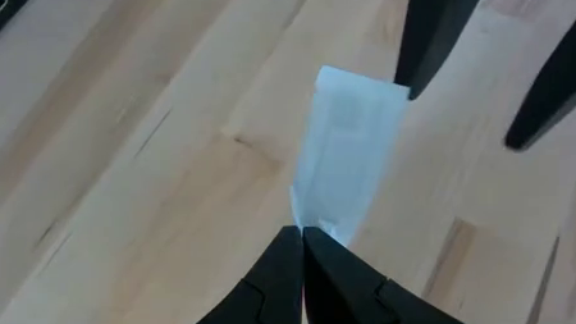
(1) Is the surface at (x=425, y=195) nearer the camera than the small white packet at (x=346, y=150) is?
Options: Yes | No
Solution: No
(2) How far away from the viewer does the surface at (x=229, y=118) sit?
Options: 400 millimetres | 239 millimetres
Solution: 239 millimetres
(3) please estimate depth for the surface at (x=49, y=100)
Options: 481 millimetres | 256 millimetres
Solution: 256 millimetres
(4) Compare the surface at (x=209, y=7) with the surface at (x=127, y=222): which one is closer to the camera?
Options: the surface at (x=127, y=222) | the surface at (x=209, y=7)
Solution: the surface at (x=127, y=222)
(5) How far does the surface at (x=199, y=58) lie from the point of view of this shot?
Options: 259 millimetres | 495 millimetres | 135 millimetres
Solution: 259 millimetres
